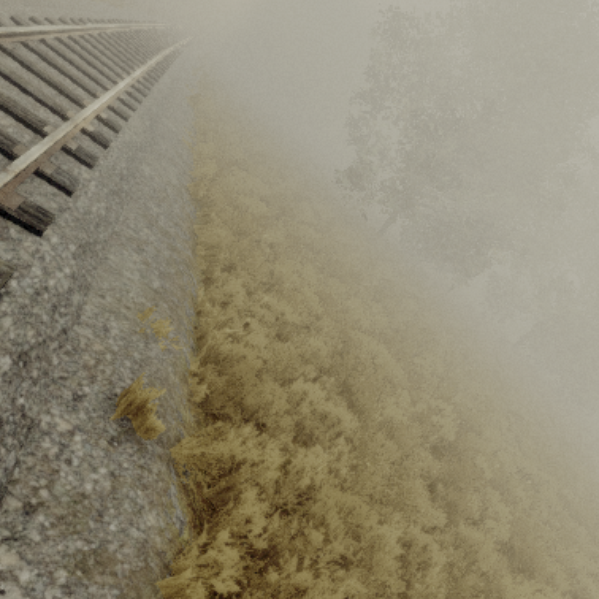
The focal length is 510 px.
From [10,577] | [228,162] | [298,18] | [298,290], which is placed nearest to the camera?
[10,577]

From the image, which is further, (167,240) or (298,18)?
(298,18)

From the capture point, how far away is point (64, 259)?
479cm

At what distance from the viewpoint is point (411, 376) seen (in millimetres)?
11045

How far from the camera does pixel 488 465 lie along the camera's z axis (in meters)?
9.37

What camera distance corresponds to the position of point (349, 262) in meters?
15.6

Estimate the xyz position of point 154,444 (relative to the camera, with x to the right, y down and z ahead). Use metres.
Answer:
(-1.07, 1.09, 3.84)

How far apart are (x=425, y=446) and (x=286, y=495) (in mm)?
4833

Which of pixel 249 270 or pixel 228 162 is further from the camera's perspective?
pixel 228 162

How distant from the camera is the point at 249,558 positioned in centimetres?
403

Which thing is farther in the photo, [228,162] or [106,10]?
[106,10]

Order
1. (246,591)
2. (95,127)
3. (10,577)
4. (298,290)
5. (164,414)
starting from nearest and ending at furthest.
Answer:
(10,577)
(246,591)
(164,414)
(95,127)
(298,290)

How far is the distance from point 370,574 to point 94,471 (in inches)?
108

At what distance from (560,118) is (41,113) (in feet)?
88.0

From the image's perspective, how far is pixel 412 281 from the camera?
26.1 meters

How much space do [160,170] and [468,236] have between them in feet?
64.4

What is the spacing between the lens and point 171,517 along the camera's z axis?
3.57m

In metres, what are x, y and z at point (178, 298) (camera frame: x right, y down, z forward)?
(-1.41, 0.01, 6.16)

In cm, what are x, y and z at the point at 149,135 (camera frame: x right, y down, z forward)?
(-304, -336, 1102)

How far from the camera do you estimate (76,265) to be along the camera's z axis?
4906 millimetres
